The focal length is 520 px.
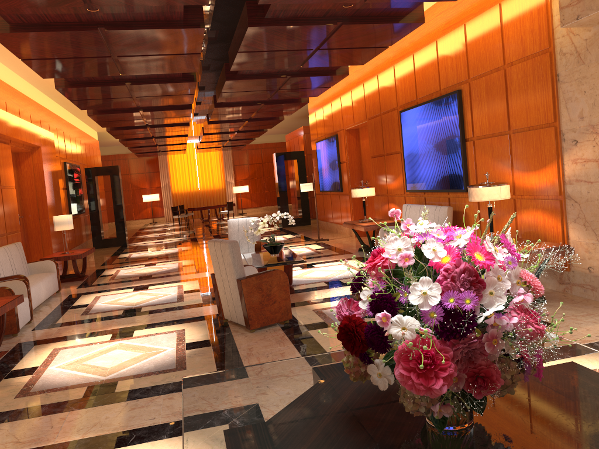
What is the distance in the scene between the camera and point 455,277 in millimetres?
1306

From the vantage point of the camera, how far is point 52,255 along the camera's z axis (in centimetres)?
986

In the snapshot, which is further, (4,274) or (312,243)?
(312,243)

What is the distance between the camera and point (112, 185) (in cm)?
1593

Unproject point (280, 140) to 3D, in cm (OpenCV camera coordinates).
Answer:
(-106, -356, 2889)

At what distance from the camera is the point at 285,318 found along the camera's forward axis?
217 inches

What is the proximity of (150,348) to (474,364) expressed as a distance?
4379mm

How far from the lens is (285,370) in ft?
6.96

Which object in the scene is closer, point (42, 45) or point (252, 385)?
point (252, 385)

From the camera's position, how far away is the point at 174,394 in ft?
12.7

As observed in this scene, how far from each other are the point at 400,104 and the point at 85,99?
18.3 feet

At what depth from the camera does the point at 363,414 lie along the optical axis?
5.47 ft

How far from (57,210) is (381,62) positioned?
7.92 metres

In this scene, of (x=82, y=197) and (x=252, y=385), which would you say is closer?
(x=252, y=385)

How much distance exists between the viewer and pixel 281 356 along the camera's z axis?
4.53m

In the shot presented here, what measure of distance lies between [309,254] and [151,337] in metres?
5.42

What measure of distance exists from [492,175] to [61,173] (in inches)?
430

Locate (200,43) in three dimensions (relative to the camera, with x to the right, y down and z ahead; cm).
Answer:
(-120, -195, 629)

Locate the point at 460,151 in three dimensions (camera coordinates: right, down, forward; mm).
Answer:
(2296, -753, 7413)

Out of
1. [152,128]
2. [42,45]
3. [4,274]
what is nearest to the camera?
[42,45]

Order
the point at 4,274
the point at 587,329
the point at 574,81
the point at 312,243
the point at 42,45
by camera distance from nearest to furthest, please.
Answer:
1. the point at 587,329
2. the point at 574,81
3. the point at 42,45
4. the point at 4,274
5. the point at 312,243

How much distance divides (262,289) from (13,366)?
2.47 m

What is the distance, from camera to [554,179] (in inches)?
224
